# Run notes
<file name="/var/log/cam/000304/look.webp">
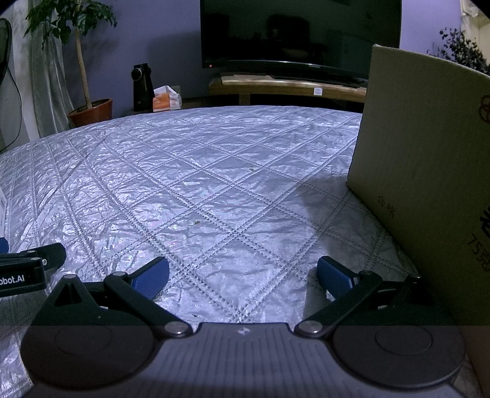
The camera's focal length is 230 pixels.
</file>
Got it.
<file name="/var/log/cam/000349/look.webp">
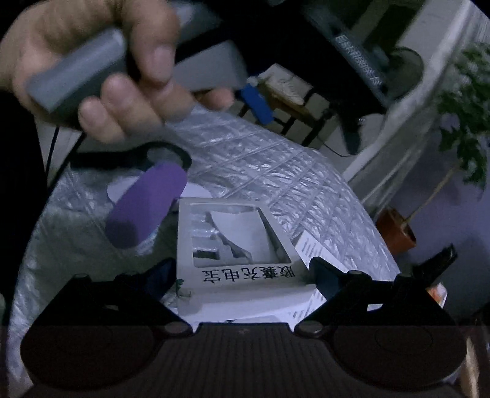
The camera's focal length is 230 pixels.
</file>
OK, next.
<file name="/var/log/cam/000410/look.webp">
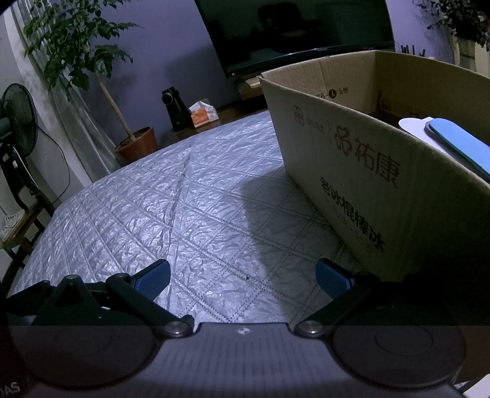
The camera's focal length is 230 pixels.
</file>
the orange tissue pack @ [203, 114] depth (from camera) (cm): 109.9
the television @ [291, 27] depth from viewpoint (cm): 84.9
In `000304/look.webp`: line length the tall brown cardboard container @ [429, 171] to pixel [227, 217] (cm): 15.9
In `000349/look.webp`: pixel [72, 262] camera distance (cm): 15.4
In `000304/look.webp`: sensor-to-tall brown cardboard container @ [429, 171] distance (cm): 11.6
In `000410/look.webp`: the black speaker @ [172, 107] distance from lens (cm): 113.6
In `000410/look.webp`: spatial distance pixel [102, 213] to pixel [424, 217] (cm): 59.2
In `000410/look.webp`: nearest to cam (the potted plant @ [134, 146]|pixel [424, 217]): pixel [424, 217]
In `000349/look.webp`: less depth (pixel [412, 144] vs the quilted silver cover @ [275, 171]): quilted silver cover @ [275, 171]
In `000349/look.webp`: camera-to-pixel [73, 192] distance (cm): 19.3
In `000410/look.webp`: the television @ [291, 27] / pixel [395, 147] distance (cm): 117.5
